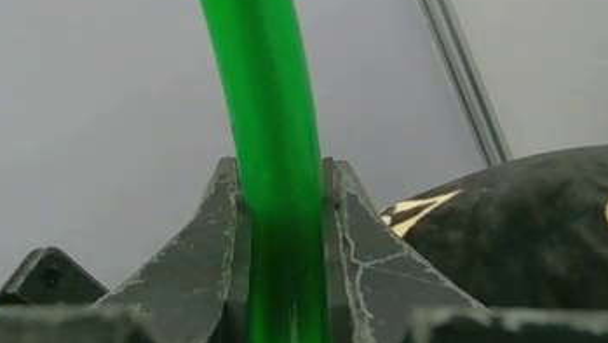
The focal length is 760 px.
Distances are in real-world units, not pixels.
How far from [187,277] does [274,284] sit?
1.27 inches

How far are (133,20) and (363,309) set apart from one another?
2.684ft

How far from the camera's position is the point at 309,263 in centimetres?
11.9

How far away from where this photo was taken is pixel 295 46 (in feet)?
0.35

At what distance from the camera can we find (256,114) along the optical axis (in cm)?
10.8

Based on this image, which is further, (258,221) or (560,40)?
(560,40)

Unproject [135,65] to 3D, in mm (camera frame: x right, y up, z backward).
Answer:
(-193, 122, -854)

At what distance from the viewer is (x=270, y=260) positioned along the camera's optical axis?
4.64 inches

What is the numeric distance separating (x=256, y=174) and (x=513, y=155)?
976 millimetres

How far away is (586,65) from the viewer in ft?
2.77

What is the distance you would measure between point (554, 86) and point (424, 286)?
0.87m

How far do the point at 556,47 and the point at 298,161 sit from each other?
826mm

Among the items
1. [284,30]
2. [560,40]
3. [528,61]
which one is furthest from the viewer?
[528,61]

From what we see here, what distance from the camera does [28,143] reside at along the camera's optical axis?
0.81 m

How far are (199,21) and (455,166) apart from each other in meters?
0.41

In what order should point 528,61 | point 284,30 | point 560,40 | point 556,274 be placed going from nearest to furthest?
point 284,30
point 556,274
point 560,40
point 528,61

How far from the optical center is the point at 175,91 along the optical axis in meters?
0.88

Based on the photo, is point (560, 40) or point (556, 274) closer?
point (556, 274)

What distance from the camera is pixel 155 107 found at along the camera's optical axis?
2.848 ft

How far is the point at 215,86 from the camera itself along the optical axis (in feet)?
2.94

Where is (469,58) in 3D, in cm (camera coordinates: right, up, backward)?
(22.4, 15.4, -101.1)

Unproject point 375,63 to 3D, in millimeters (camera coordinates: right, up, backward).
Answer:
(94, 143, -983)
